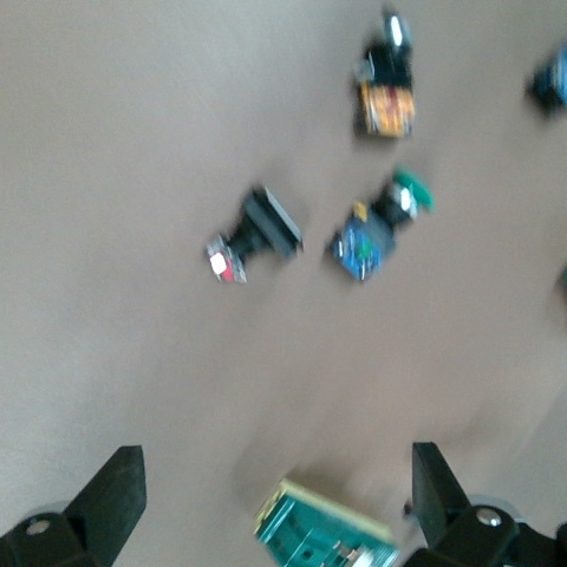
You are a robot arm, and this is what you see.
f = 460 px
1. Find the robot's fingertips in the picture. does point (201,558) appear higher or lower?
Lower.
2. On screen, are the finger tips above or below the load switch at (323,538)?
Above.
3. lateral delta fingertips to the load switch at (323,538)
2.3 centimeters right.
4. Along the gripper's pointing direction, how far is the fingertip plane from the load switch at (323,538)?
16.8 centimeters.
